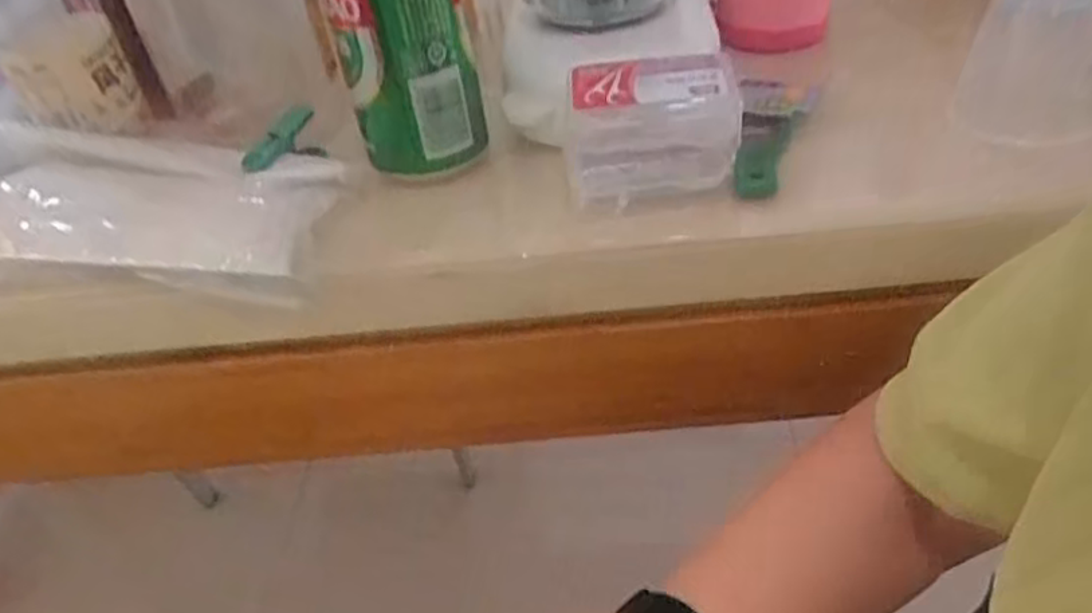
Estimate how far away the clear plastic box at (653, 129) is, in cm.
39.1
